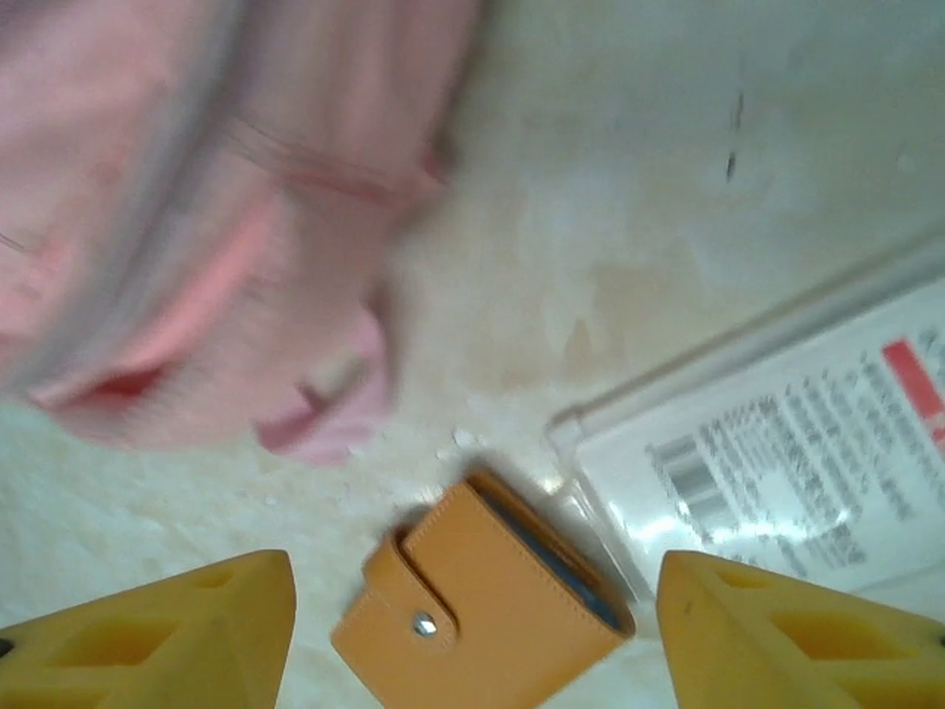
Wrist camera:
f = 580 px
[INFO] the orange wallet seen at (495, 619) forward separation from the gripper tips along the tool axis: 7.4 centimetres
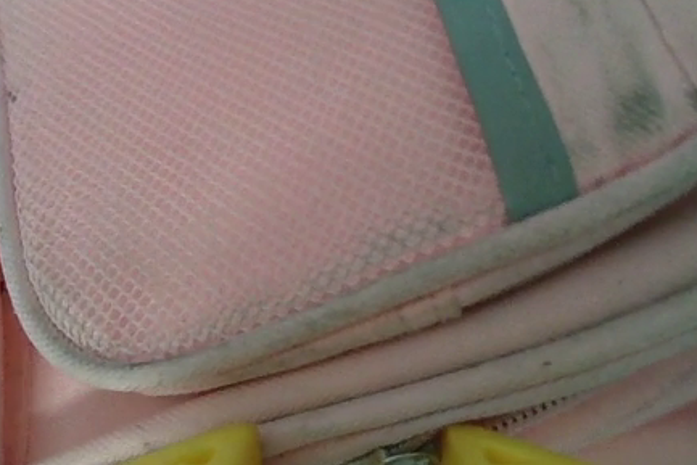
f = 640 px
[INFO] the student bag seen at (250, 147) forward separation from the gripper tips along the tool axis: 2.3 centimetres
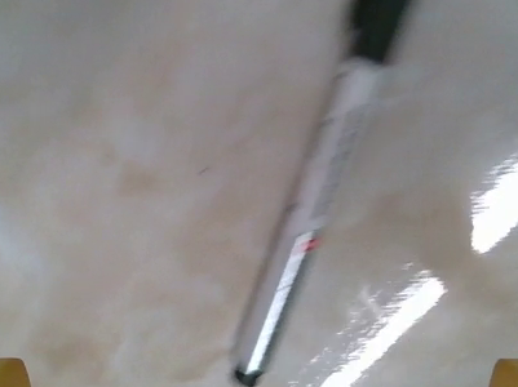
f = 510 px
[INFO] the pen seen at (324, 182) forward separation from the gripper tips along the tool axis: 6.0 centimetres
